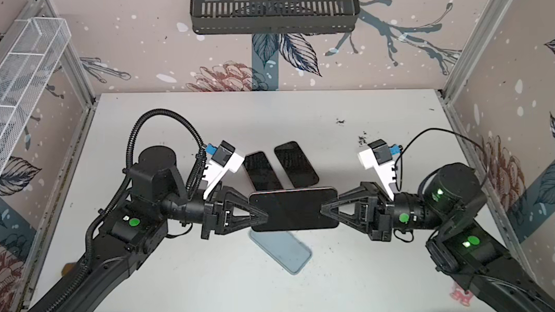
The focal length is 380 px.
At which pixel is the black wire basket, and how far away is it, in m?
(279, 5), 1.079 m
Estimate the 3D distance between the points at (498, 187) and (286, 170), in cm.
58.8
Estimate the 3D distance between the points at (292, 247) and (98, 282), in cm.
52.1
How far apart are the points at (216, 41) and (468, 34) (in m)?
0.736
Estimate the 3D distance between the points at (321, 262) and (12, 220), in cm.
74.5
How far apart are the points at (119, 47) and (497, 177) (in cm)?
113.7
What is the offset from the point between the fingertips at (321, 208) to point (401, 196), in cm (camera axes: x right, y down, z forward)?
12.6, -2.2, -1.5
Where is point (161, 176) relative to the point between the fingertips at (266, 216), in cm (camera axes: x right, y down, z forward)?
-16.0, -7.6, -6.6
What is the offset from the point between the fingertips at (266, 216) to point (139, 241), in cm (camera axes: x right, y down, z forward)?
-18.6, 1.4, -8.9
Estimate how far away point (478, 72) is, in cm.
112.7
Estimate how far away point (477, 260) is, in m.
0.533
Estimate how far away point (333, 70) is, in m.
1.218
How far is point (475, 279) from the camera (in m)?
0.528
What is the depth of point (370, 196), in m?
0.589
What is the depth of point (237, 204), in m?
0.610
